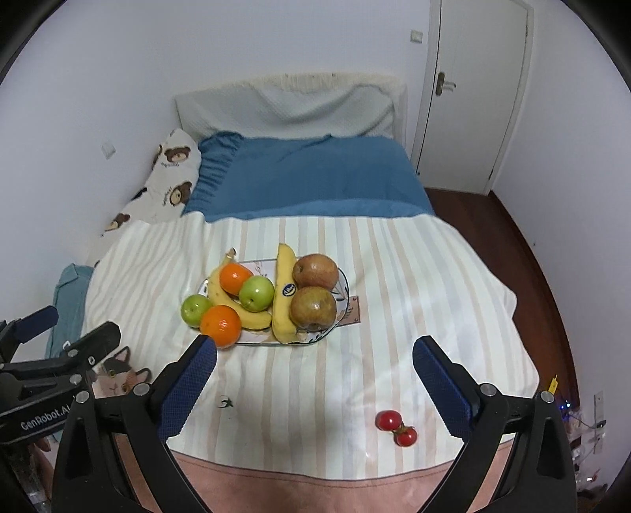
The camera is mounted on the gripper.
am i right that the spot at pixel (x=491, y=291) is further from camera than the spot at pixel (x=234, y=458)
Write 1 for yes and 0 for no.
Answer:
1
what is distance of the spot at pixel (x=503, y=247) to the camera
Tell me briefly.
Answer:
The depth is 1442mm.
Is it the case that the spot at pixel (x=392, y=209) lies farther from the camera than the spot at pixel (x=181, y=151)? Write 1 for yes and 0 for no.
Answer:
0
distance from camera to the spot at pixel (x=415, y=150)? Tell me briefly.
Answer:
The spot at pixel (x=415, y=150) sits about 1615mm away.
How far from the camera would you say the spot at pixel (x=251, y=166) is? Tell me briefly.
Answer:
The spot at pixel (x=251, y=166) sits about 1250mm away.
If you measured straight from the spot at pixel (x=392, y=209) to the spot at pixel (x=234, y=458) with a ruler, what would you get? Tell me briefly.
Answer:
560mm
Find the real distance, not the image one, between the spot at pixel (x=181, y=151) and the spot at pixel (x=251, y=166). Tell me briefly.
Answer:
~446mm
